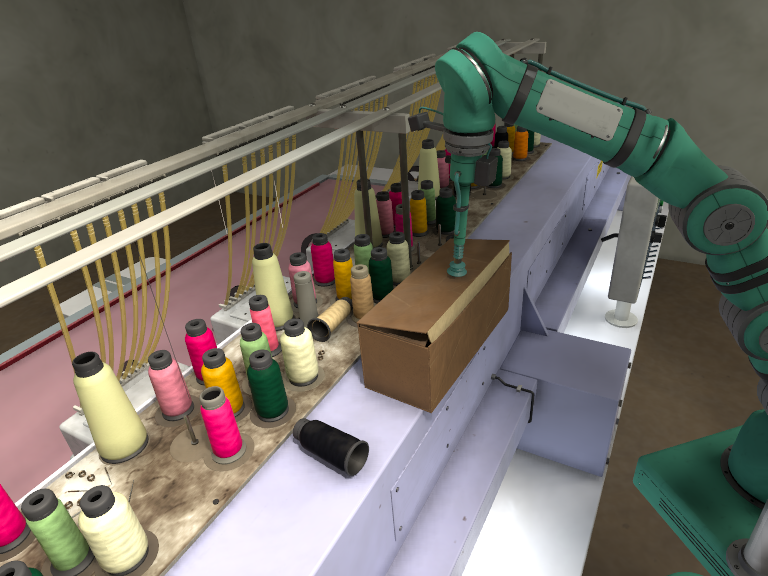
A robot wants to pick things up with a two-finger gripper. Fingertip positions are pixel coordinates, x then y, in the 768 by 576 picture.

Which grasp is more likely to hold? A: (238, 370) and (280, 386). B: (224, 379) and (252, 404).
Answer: A

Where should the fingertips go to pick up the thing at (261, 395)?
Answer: [[241, 380], [286, 368]]

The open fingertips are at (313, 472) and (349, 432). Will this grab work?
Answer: Yes

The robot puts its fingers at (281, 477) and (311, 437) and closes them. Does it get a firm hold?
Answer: No

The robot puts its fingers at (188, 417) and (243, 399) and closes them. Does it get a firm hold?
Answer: Yes

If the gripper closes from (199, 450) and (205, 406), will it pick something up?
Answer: No

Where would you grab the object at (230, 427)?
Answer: [[194, 428], [236, 396]]

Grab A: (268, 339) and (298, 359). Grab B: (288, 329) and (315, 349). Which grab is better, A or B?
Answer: B

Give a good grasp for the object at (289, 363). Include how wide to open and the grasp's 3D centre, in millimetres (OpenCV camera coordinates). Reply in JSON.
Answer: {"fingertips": [[275, 348], [316, 332]], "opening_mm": 70, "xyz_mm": [-139, 84, 840]}

